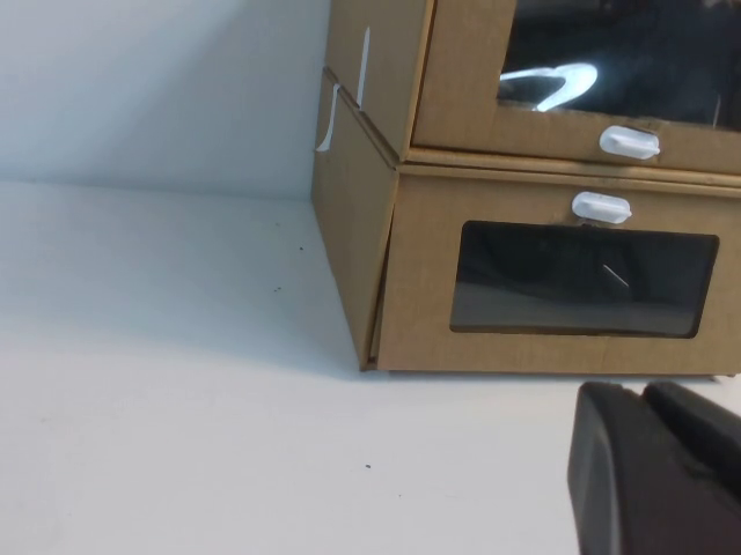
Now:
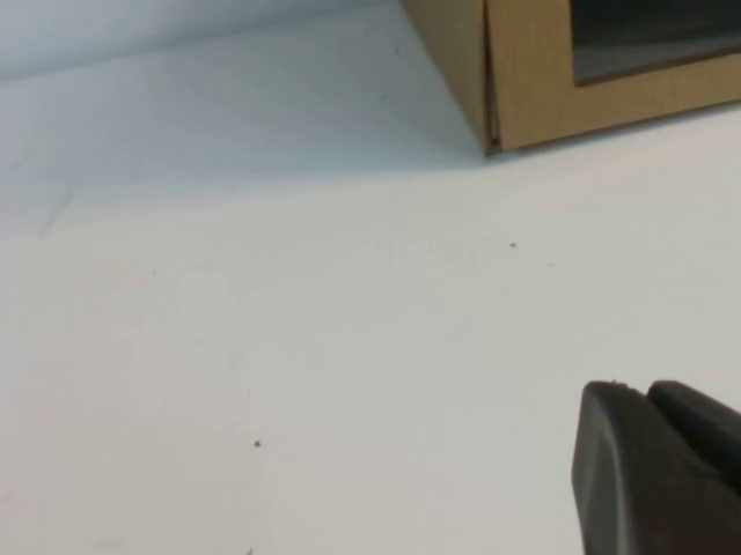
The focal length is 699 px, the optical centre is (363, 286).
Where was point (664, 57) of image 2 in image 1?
[526, 324]
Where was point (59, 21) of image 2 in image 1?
out of view
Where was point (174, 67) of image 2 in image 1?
[82, 208]
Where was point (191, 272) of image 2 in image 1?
[39, 423]
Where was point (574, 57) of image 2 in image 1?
[453, 306]
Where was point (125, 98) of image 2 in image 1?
[23, 225]
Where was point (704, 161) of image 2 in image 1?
[547, 423]
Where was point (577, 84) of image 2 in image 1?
[451, 329]
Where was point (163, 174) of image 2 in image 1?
[40, 311]
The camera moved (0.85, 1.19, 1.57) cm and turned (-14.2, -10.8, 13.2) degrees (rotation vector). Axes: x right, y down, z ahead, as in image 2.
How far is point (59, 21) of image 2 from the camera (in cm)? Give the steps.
Match in image 1: out of view, so can't triangulate
Depth by eye: about 65.2 cm
